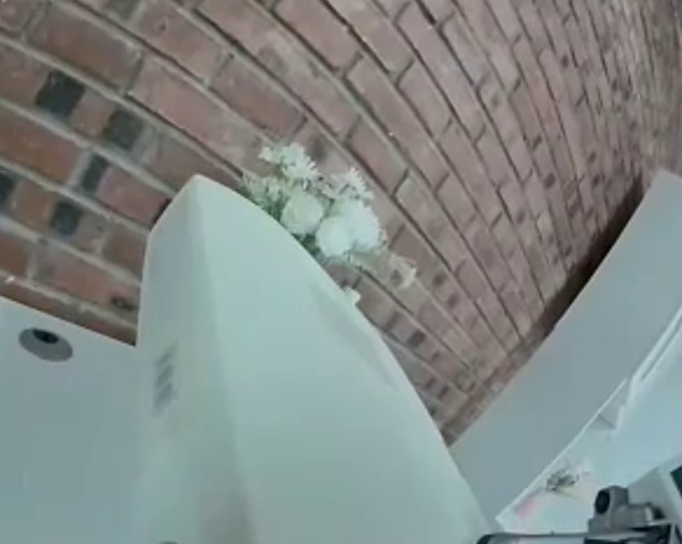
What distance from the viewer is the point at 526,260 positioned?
856 mm

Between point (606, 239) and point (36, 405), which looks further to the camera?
point (606, 239)

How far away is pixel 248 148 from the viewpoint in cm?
43.8

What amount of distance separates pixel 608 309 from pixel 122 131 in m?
1.130

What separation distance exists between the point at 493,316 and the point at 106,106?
87.5cm

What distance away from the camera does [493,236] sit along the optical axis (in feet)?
2.466

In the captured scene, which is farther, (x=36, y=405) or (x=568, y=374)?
(x=568, y=374)

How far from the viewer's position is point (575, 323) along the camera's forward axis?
925 mm

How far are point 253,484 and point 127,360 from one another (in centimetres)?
38.0

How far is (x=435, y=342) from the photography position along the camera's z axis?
31.11 inches

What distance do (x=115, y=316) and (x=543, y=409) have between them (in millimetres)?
999

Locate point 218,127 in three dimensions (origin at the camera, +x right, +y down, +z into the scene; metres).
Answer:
(-0.137, -0.175, 0.410)

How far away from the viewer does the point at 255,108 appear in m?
0.427

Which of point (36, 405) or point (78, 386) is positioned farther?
point (78, 386)

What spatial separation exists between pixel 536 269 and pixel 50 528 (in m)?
1.043

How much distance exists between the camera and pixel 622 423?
116.7 centimetres

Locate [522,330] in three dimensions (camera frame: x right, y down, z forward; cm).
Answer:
(53.4, 14.6, 99.6)

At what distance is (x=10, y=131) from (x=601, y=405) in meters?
1.208

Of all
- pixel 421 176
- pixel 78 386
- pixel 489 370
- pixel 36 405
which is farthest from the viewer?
pixel 489 370

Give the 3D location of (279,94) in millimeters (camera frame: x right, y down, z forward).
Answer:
(-70, -220, 435)

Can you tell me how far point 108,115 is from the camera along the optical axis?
34.1 centimetres

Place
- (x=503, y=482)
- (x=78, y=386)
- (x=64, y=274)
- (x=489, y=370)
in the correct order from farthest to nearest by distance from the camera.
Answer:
(x=489, y=370) > (x=503, y=482) > (x=64, y=274) > (x=78, y=386)

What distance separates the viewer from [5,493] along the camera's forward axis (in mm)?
132
